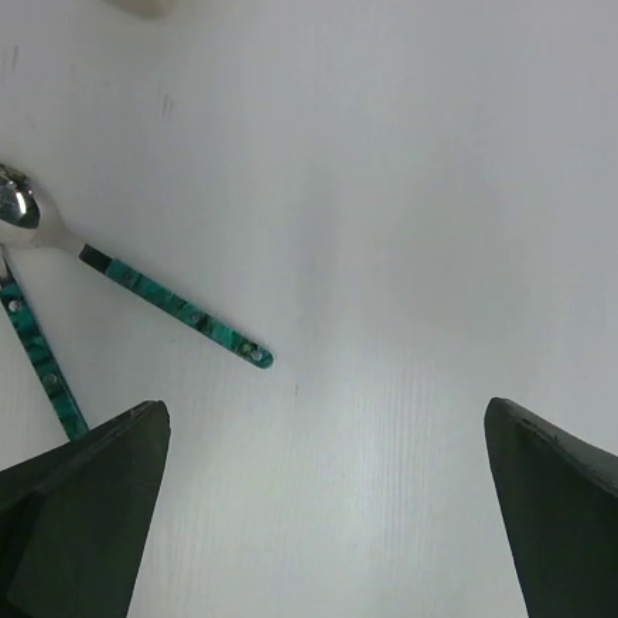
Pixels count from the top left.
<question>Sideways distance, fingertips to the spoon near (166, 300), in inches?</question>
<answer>Left by 3.9 in.</answer>
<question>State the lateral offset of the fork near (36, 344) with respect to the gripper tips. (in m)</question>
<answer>Left by 0.172 m.</answer>
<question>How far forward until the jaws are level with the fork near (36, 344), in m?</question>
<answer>About 0.125 m.</answer>
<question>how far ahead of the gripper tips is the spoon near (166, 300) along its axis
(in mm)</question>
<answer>About 158 mm.</answer>
